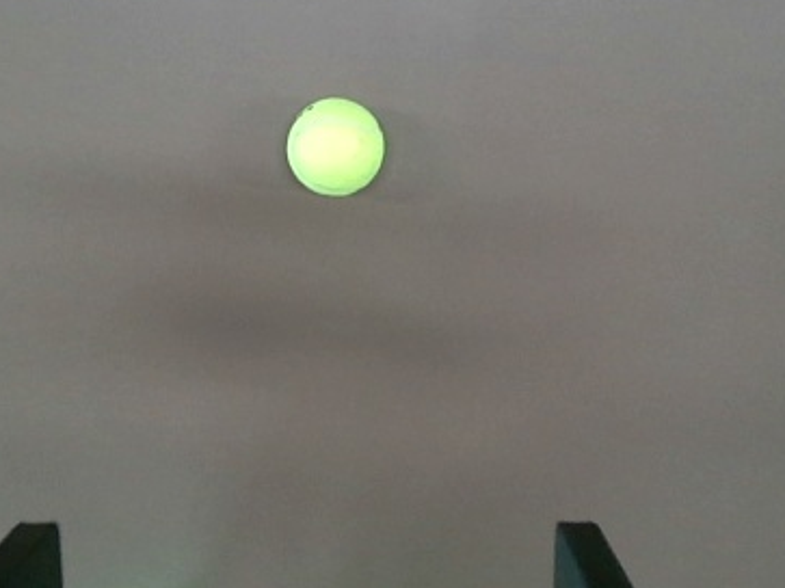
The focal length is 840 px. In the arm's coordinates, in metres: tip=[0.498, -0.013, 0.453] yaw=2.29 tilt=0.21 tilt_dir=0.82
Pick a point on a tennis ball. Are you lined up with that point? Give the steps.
Tennis ball: at (336, 150)
Going straight down, the gripper lands at: (332, 131)
Error right in the image ~ 0.002 m
Error up in the image ~ -0.013 m
Image right, in the arm's axes = (cos(yaw), sin(yaw)) = (cos(2.29), sin(2.29)) = (-0.659, 0.752)
Image up, in the arm's axes = (-sin(yaw), cos(yaw)) = (-0.752, -0.659)
Move = error right * image right + error up * image up = 0.002 * (-0.659, 0.752) + (-0.013) * (-0.752, -0.659) = (0.008, 0.010) m
Target = tip + move = (0.498, -0.013) + (0.008, 0.010) = (0.506, -0.003) m
Distance to move = sqrt(0.008**2 + 0.010**2) = 0.013 m
Lined up (within 0.02 m)? 0.013 < 0.02, so yes
